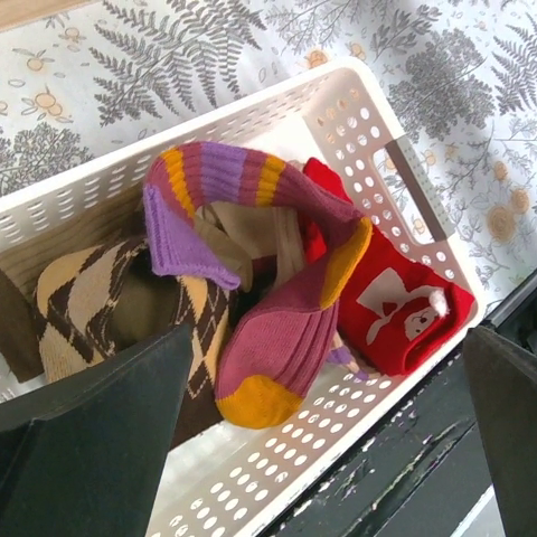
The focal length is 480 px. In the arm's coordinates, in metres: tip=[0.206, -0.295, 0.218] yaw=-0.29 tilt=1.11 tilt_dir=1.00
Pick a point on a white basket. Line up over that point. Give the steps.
White basket: pixel (239, 472)
Where the gripper would land: (207, 341)
Offset right in the image ~ 0.034 m
Offset up in the image ~ -0.083 m
Image right, in the arm's axes = (cos(yaw), sin(yaw)) = (cos(-0.29), sin(-0.29)) = (0.958, -0.286)
Image up, in the arm's axes = (-sin(yaw), cos(yaw)) = (0.286, 0.958)
Move = offset right * image right + offset up * image up = 0.034 * (0.958, -0.286) + (-0.083) * (0.286, 0.958) = (0.009, -0.089) m
New position = tip + move = (0.206, -0.295) + (0.009, -0.089) = (0.215, -0.384) m
Distance to move = sqrt(0.009**2 + (-0.089)**2) = 0.089 m
Lined up before the move (within 0.02 m)? 0.089 >= 0.02, so no
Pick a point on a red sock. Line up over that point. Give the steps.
Red sock: pixel (404, 308)
Where the gripper would land: (207, 341)
Offset right in the image ~ 0.143 m
Offset up in the image ~ 0.027 m
Image right, in the arm's axes = (cos(yaw), sin(yaw)) = (cos(-0.29), sin(-0.29)) = (0.958, -0.286)
Image up, in the arm's axes = (-sin(yaw), cos(yaw)) = (0.286, 0.958)
Move = offset right * image right + offset up * image up = 0.143 * (0.958, -0.286) + 0.027 * (0.286, 0.958) = (0.145, -0.015) m
New position = tip + move = (0.206, -0.295) + (0.145, -0.015) = (0.351, -0.310) m
Distance to move = sqrt(0.145**2 + (-0.015)**2) = 0.146 m
Lined up before the move (within 0.02 m)? 0.146 >= 0.02, so no
